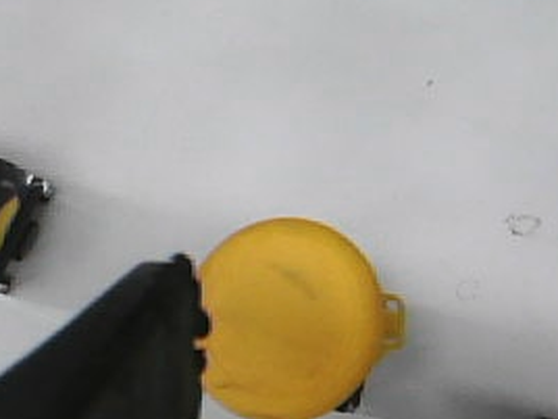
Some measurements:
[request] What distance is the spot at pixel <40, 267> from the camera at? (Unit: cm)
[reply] roughly 28.0 cm
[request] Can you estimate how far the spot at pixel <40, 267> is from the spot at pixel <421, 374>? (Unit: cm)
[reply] roughly 10.2 cm
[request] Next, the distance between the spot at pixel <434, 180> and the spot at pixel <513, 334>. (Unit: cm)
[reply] roughly 4.6 cm
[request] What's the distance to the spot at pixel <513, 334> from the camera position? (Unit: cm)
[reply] roughly 26.7 cm
